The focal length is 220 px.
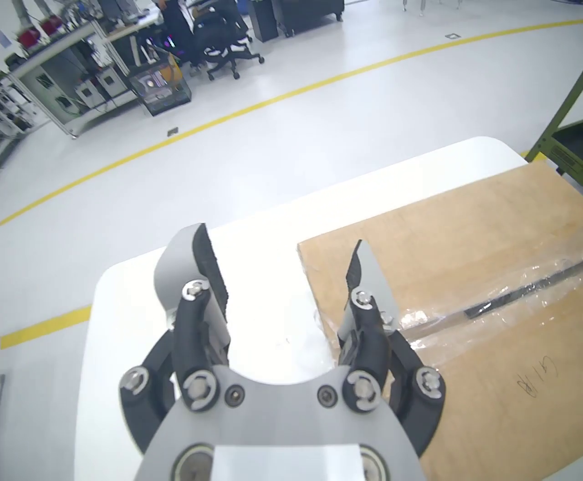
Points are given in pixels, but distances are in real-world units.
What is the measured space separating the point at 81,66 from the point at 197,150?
2225mm

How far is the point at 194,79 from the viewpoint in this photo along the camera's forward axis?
260.7 centimetres

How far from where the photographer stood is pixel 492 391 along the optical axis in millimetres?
148

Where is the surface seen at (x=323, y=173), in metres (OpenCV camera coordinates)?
(0.250, -0.437, 1.373)

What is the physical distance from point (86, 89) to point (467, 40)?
4063 millimetres

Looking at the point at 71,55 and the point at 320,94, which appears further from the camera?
the point at 71,55

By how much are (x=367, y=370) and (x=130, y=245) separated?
5.579 ft

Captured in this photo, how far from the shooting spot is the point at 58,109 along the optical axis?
2.310 metres

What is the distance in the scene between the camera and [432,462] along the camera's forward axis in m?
0.138

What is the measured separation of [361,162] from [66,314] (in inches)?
80.25

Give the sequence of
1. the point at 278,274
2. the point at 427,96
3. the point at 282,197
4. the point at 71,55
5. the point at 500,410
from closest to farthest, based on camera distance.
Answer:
the point at 500,410
the point at 278,274
the point at 282,197
the point at 427,96
the point at 71,55

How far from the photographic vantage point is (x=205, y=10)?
2125 mm

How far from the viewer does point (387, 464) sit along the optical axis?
50 millimetres

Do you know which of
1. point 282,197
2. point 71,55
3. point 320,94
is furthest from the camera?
point 71,55

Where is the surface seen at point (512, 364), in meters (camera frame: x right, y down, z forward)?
(0.176, 0.094, 0.151)

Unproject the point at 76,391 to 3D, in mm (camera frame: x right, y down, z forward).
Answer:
(-1036, 745, 990)

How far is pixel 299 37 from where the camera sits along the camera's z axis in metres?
2.650

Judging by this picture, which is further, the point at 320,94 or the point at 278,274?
the point at 320,94

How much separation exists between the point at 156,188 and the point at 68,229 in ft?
2.618

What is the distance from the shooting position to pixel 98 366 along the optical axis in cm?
40.0

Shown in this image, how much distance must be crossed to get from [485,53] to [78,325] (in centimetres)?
372.8

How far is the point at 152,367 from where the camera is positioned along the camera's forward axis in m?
0.079

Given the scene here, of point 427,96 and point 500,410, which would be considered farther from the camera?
point 427,96
